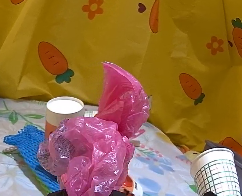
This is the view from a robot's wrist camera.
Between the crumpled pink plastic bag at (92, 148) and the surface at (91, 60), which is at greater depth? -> My answer is the surface at (91, 60).
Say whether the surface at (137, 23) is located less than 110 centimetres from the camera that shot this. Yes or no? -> yes
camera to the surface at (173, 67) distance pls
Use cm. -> Around 73.5 centimetres.
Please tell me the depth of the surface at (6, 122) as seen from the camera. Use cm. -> It's 37.9 centimetres away.
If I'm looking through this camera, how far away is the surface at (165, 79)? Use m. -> It's roughly 0.715 metres from the lens.
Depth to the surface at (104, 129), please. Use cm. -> Depth: 10.8 centimetres.
